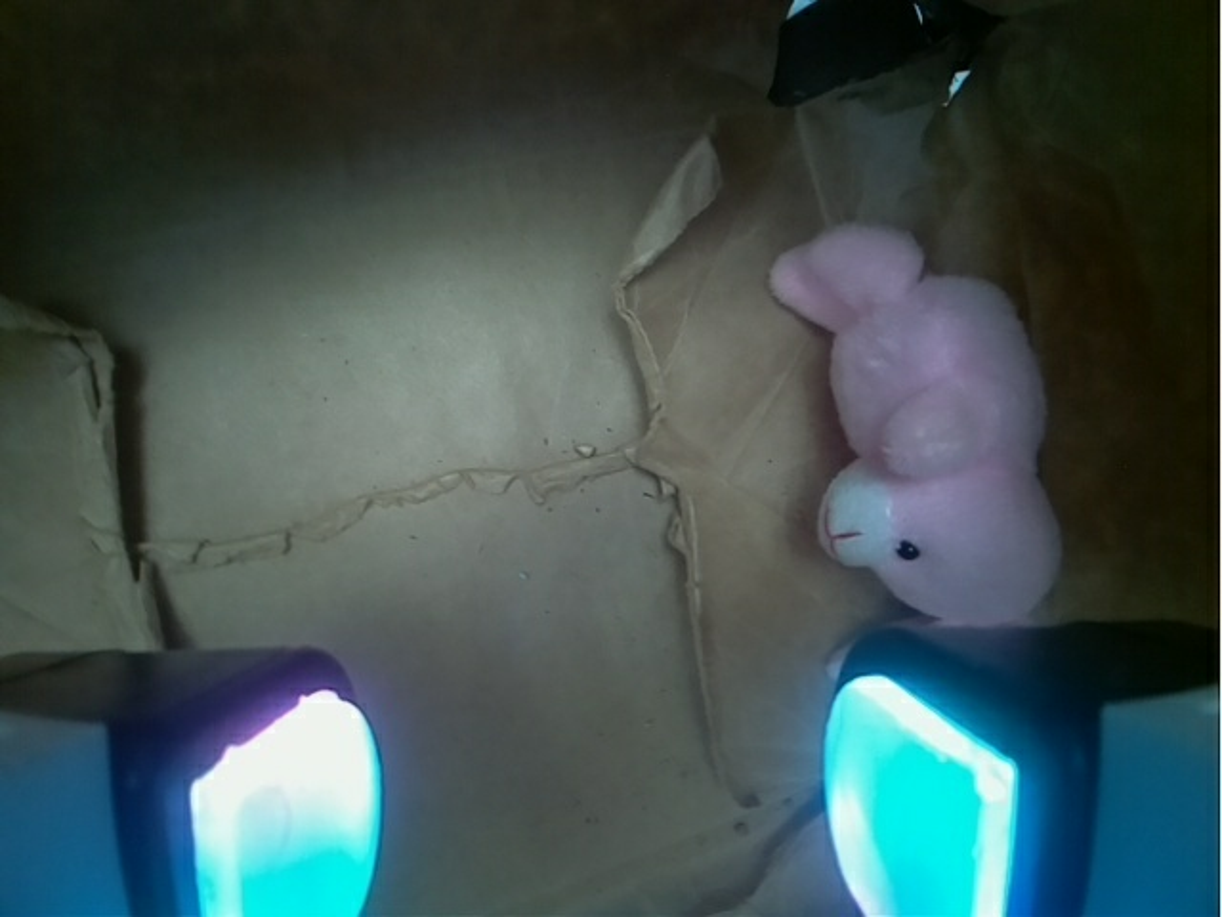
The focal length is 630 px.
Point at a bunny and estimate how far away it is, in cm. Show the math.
Position in the image: (940, 507)
Edge pixels: (847, 438), (1043, 400)
Span in pixels = sqrt((1043 - 847)^2 + (438 - 400)^2) = 200 px
Actual span: about 3.5 cm
Depth = focal length * actual span / span in pixels = 630 * 3.5 / 200 = 11.0 cm
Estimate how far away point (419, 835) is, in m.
0.128
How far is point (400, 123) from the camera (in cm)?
13.0
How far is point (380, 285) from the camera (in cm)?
13.4
